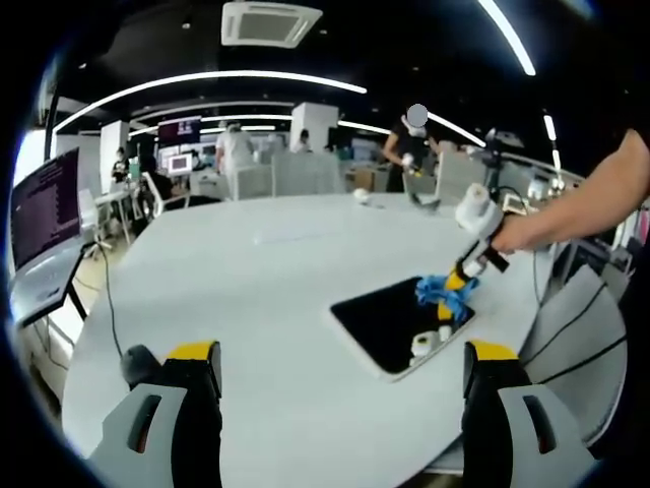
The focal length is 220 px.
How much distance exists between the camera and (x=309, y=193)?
1.261 m

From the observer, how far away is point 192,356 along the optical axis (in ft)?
0.252

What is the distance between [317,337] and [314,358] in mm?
40

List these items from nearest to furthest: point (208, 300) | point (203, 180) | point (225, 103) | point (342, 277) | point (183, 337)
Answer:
point (183, 337)
point (208, 300)
point (342, 277)
point (203, 180)
point (225, 103)

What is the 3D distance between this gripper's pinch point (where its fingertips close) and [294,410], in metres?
0.140

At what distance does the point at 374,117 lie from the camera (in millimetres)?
5273

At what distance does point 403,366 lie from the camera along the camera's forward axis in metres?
0.237

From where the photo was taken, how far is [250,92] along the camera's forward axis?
3.873 meters

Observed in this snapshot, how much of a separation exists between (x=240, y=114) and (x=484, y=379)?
6.527m

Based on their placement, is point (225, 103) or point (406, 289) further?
point (225, 103)

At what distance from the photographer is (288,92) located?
4.180 metres

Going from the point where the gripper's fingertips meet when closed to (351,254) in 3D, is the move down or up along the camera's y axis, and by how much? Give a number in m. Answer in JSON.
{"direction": "up", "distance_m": 0.038}

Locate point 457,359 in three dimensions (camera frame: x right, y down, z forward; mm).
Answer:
(172, 156, 245)

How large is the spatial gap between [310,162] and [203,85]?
4.579m

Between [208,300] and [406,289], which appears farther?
[406,289]

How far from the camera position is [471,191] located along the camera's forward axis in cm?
27.9

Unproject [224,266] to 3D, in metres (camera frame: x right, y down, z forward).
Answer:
(-0.252, 0.039, 0.439)

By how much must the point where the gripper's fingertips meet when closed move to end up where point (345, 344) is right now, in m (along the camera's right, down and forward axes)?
(0.015, 0.080, 0.154)

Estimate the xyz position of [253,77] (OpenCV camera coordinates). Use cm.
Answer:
(-182.7, -374.1, 333.7)

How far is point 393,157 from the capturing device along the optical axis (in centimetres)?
175.8

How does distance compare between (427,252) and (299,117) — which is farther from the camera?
(299,117)

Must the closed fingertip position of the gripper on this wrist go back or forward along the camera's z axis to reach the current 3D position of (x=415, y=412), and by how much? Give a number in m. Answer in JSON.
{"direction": "forward", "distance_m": 0.054}

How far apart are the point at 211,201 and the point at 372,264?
2.235 meters

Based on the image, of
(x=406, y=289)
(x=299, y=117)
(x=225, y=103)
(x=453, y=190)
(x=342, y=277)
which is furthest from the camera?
(x=299, y=117)

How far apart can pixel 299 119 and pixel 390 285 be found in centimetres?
603.3

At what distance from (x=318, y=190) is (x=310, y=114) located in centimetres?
498.9

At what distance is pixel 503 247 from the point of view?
27.9 centimetres
